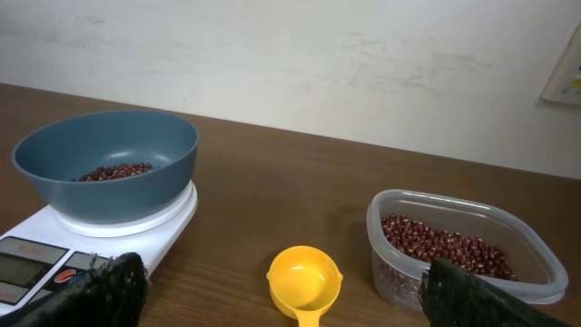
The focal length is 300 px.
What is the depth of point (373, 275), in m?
0.299
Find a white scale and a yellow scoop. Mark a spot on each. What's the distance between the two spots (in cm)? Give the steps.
White scale: pixel (51, 245), depth ~ 27.9 cm
Yellow scoop: pixel (305, 277), depth ~ 29.8 cm
Gap in the image plane ~ 24.7 cm
Depth gap = 29.8 - 27.9 = 1.9 cm
Straight-line distance = sqrt(gap in the image plane**2 + depth gap**2) = sqrt(24.7**2 + 1.9**2) = 24.8 cm
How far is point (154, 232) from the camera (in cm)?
30.5
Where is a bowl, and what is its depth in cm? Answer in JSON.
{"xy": [107, 139], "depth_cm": 36.6}
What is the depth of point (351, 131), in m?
0.611
